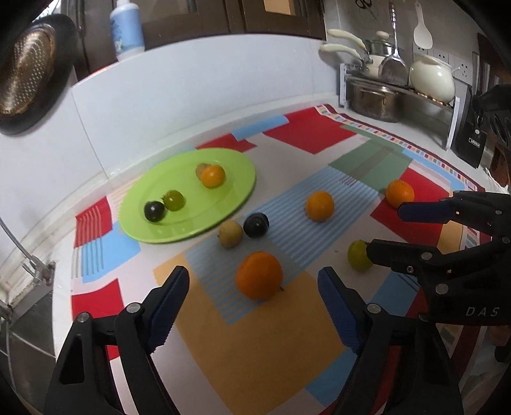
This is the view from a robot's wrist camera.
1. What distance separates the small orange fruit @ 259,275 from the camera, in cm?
Approximately 14.1 cm.
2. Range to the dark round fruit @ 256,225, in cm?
Approximately 19.5 cm.
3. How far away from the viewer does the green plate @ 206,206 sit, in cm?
Approximately 25.0 cm.
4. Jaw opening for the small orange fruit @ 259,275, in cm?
Approximately 3.6 cm.
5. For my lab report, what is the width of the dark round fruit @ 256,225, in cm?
Approximately 2.7 cm.
